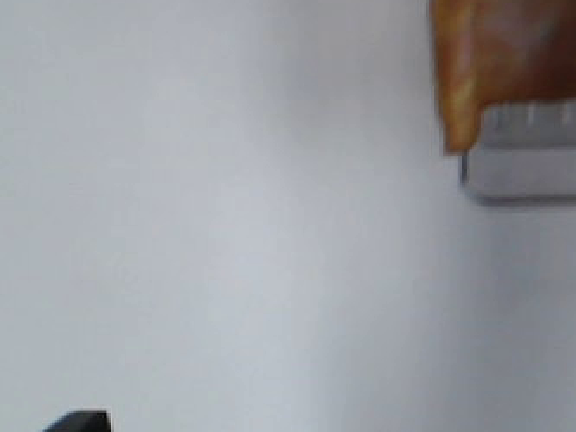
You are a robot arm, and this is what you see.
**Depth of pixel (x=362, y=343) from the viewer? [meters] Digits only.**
0.289

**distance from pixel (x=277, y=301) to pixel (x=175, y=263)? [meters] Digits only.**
0.036

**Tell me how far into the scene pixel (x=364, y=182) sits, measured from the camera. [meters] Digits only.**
0.275

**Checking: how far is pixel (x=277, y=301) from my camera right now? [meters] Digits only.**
0.289

